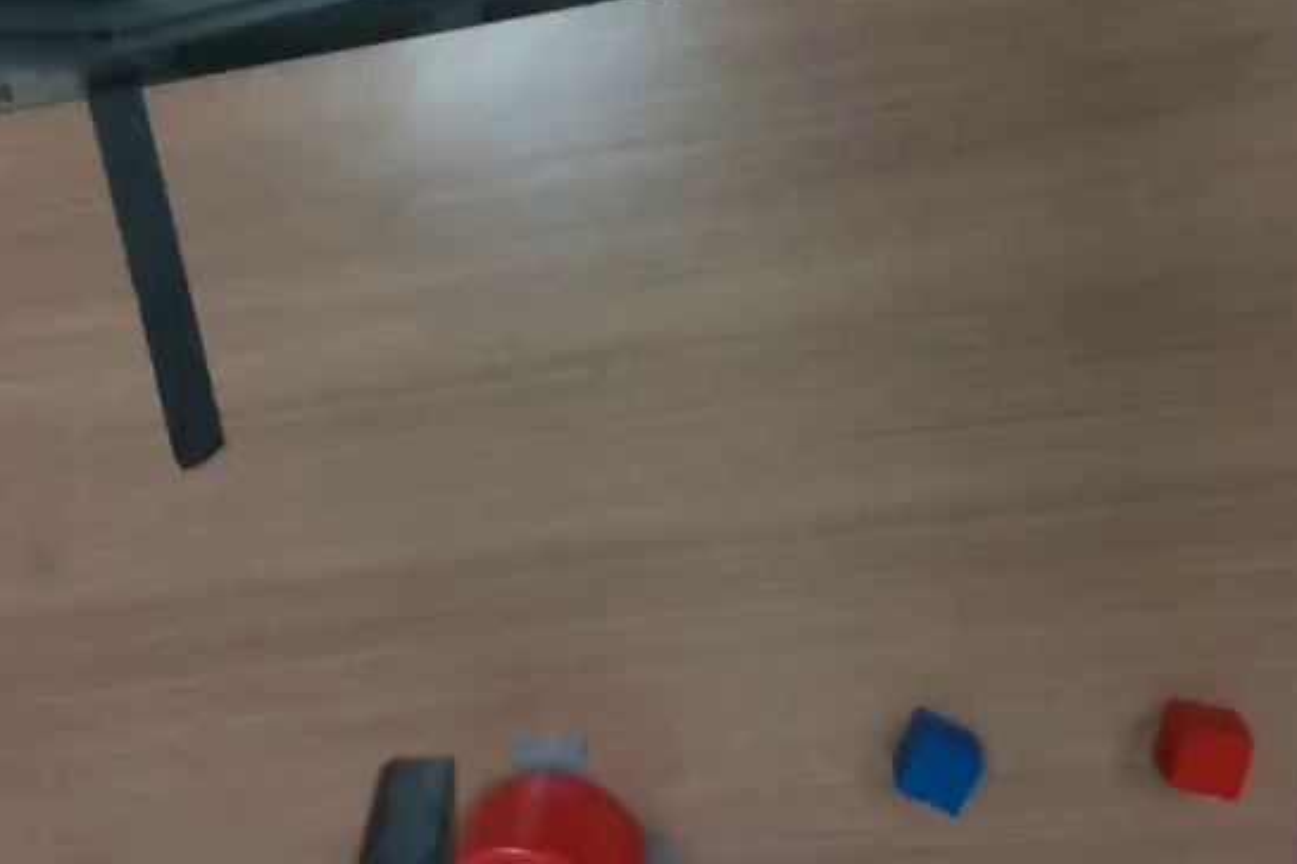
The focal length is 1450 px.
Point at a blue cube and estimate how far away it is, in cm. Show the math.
Pixel: (941, 758)
Endpoints: (918, 801), (957, 724)
Size in pixels = √((957 - 918)² + (801 - 724)²) = 86 px
Real size ≈ 3.4 cm
Distance from the camera = focal length · real size / size in pixels = 1450 · 3.4 / 86 = 57.3 cm
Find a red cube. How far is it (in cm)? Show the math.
Pixel: (1205, 743)
Endpoints: (1193, 790), (1213, 707)
Size in pixels = √((1213 - 1193)² + (790 - 707)²) = 85 px
Real size ≈ 3.2 cm
Distance from the camera = focal length · real size / size in pixels = 1450 · 3.2 / 85 = 54.6 cm
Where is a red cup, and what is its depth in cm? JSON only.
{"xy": [539, 817], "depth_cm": 56.9}
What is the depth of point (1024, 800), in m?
0.58
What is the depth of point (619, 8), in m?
0.55
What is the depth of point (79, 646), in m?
0.63
